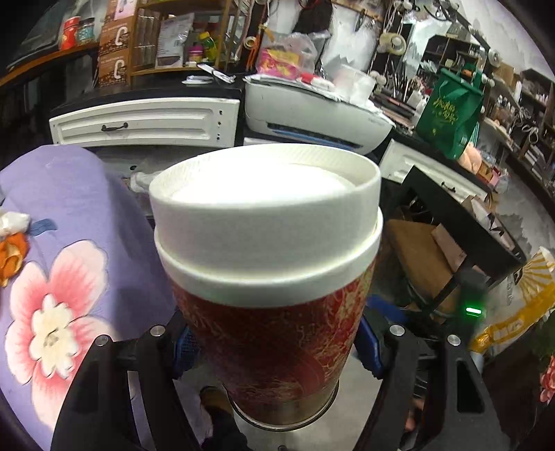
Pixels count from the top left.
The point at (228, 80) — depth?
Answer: approximately 19.1 inches
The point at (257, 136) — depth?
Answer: approximately 21.7 inches
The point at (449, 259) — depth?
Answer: approximately 23.8 inches
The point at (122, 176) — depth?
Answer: approximately 24.5 inches
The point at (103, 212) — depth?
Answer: approximately 6.1 inches
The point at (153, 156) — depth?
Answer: approximately 26.7 inches
